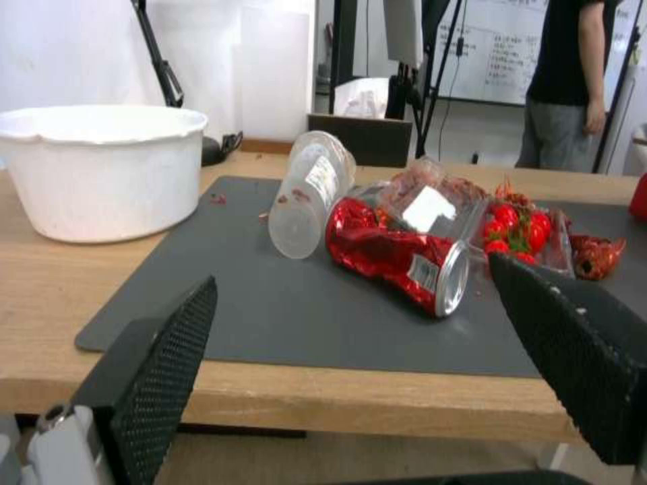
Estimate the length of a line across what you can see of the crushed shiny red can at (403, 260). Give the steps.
True span ≈ 14.0 cm
Endpoints: (326, 229), (466, 286)
Apparent span = √((466 - 326)² + (286 - 229)²) = 151 px
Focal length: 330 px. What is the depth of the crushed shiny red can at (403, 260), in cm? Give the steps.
Depth = focal length · true span / apparent span = 330 · 14.0 / 151 = 30.6 cm
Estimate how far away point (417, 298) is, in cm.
28.6
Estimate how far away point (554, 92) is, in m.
1.58
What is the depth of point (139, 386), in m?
0.07
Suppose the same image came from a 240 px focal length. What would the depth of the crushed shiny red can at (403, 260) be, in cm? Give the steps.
Depth = focal length · true span / apparent span = 240 · 14.0 / 151 = 22.3 cm
